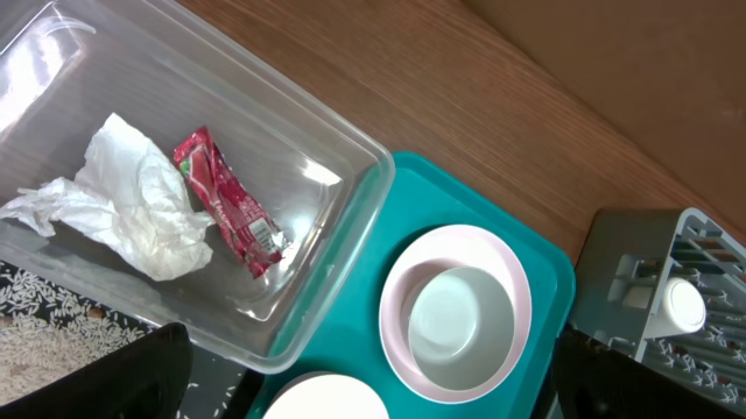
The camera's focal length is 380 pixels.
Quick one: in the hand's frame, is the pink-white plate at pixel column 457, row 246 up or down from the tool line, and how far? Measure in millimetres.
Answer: Down: 145 millimetres
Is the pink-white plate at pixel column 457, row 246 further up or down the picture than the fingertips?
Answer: Up
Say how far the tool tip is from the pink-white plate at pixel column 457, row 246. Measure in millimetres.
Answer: Approx. 333 millimetres
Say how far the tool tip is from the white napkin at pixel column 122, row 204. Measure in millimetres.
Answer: Approx. 271 millimetres
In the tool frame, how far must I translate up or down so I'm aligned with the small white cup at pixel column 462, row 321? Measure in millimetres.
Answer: Down: 224 millimetres
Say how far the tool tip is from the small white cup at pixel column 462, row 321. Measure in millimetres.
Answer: Approx. 351 millimetres
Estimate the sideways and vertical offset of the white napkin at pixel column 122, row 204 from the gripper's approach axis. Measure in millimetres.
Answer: Left: 191 millimetres, down: 49 millimetres
